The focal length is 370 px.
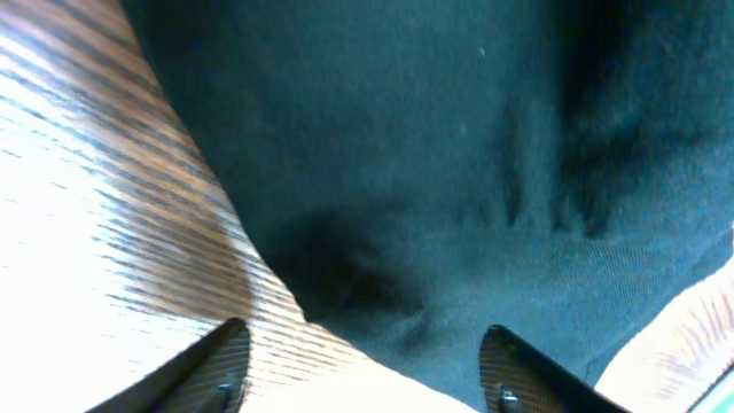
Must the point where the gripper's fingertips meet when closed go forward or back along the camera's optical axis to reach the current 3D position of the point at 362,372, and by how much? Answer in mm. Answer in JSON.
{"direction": "forward", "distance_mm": 36}

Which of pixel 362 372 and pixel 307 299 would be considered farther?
pixel 362 372

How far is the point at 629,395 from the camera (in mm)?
250

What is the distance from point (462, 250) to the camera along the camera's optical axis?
114 mm

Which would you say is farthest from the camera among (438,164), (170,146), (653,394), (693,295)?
(653,394)

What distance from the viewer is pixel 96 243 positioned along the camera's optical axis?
0.259 feet

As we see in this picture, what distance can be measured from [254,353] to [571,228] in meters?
0.11

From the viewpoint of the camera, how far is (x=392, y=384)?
141 mm

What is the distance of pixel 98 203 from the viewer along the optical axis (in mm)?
76

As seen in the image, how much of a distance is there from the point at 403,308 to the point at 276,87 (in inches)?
2.93

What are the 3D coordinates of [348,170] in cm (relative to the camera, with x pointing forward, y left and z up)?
(9.2, 0.5, 0.9)

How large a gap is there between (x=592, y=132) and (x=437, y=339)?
0.271ft

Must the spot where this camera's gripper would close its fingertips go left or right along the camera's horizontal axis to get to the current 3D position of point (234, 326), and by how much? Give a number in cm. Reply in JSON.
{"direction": "left", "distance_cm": 3.0}

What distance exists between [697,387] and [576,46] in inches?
13.86

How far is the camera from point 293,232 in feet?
0.31

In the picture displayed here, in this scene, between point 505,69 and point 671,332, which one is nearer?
point 505,69

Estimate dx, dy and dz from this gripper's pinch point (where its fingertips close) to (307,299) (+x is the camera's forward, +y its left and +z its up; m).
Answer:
(0.011, 0.016, 0.007)

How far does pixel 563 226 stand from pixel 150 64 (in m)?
0.13

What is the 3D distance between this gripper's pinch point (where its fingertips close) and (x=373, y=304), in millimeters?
18

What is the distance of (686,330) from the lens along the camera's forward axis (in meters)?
0.24

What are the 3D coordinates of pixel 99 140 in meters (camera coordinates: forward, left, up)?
(0.071, 0.052, 0.013)

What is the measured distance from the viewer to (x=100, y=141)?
7.1 centimetres

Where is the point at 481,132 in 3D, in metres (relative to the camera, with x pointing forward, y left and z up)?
(0.101, -0.031, 0.020)

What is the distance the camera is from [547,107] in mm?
104

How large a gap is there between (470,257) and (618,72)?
0.217 feet

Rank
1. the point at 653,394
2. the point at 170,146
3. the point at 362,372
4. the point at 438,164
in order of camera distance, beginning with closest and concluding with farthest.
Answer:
1. the point at 170,146
2. the point at 438,164
3. the point at 362,372
4. the point at 653,394

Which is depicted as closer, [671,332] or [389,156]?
[389,156]
